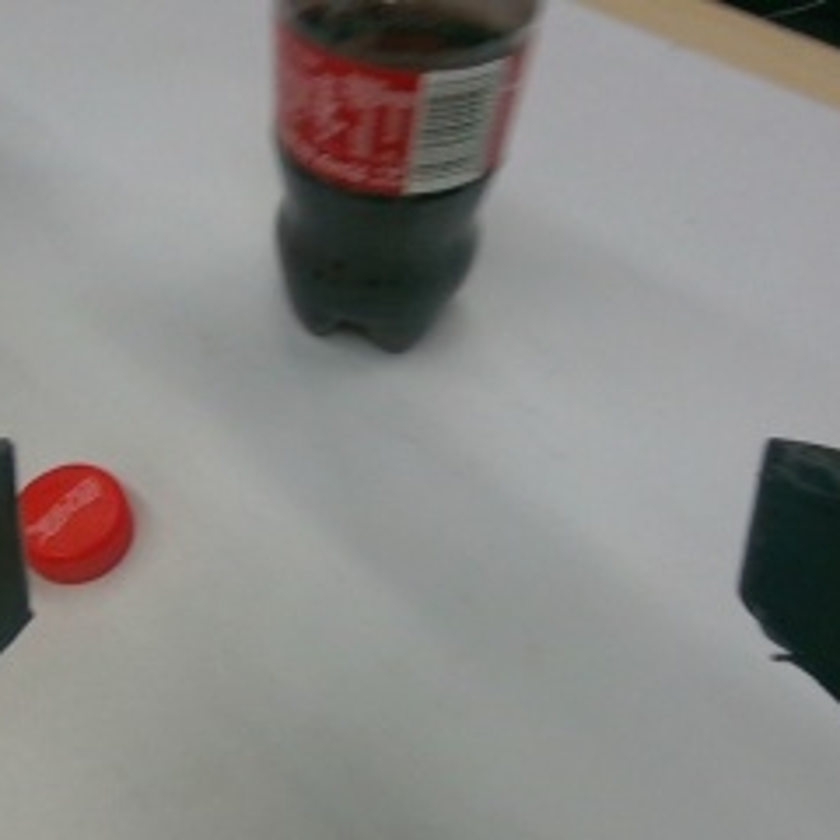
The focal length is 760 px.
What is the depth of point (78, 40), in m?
0.34
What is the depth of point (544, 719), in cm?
17.6
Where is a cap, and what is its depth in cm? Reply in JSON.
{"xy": [75, 519], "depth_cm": 18.9}
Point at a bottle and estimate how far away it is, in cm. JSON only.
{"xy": [393, 173], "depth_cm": 18.1}
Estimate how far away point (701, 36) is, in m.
0.39
